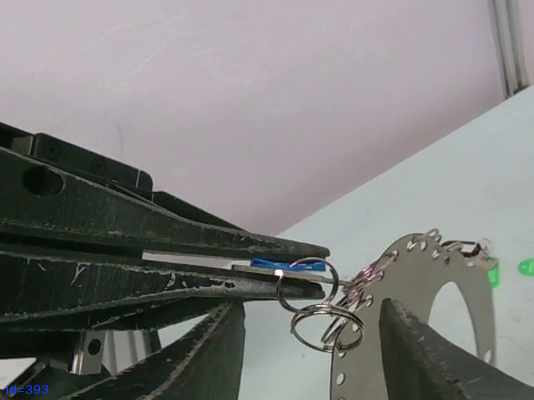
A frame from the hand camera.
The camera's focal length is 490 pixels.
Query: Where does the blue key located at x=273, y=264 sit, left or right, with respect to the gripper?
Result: Left
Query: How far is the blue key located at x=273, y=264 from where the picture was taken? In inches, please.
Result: 6 inches
